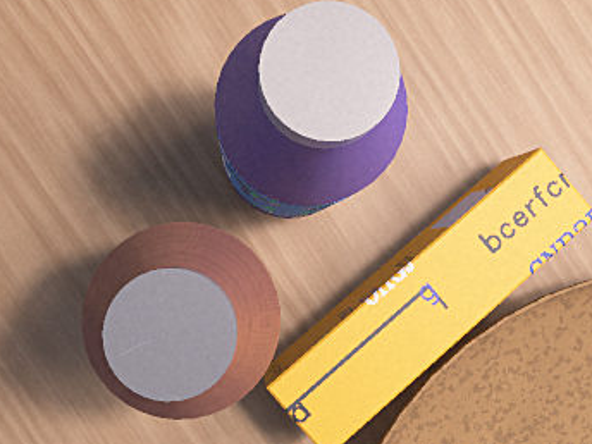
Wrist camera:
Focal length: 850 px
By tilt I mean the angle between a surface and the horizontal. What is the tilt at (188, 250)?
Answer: 62 degrees
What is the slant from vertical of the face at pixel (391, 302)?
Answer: 90 degrees
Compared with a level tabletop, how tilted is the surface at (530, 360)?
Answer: 22 degrees
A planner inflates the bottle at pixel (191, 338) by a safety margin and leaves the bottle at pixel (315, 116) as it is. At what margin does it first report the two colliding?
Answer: 1.4 centimeters
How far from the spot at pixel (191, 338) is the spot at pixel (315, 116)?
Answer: 5.8 centimeters
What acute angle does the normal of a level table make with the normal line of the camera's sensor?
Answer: 4 degrees
